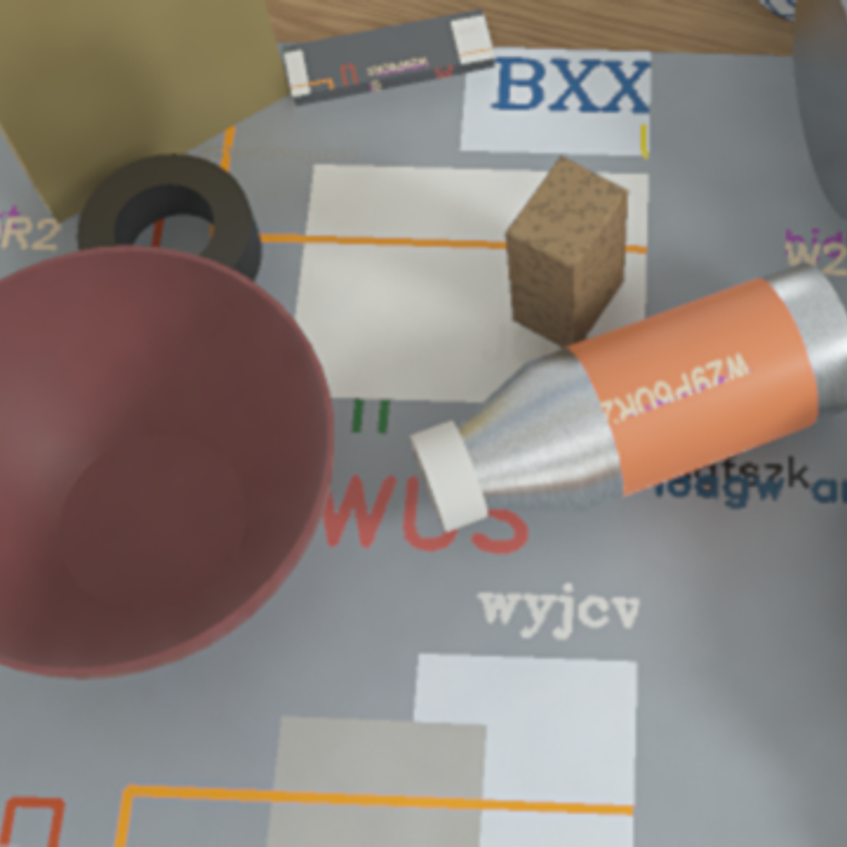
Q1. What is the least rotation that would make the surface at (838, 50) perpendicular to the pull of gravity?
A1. Roughly 90°.

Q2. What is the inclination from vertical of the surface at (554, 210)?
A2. Roughly 90°.

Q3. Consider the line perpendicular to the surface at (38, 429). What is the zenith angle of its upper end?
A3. Roughly 50°.

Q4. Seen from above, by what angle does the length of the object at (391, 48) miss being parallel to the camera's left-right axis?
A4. Roughly 11°.

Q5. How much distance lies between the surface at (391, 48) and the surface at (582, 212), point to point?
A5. Roughly 12.8 cm.

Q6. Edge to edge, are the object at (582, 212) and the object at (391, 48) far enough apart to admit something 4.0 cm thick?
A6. Yes.

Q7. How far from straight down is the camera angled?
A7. Roughly 25°.

